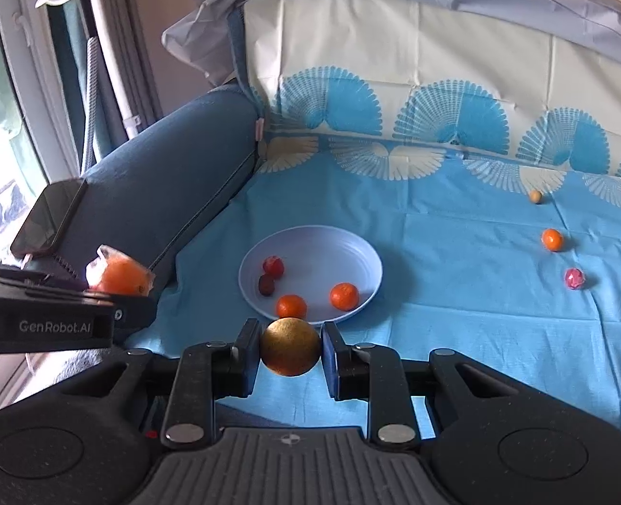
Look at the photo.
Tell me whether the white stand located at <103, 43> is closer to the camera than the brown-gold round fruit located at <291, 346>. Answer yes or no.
No
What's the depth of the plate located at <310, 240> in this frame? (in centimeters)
About 56.2 centimeters
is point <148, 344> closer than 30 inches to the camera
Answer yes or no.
Yes
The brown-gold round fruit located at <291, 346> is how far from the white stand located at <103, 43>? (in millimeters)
About 973 millimeters
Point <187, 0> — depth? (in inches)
About 33.7 inches
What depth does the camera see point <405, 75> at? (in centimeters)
About 70.1 centimeters
